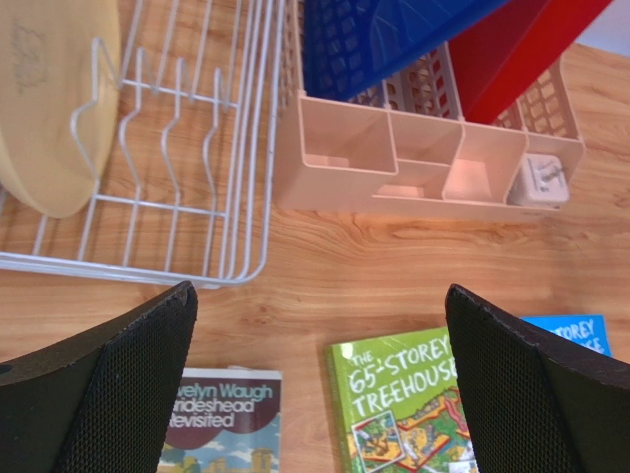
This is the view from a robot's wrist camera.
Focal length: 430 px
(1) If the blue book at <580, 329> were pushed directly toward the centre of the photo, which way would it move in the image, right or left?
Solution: Left
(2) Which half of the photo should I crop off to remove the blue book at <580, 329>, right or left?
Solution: Right
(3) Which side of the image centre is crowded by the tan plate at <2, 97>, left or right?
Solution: Left
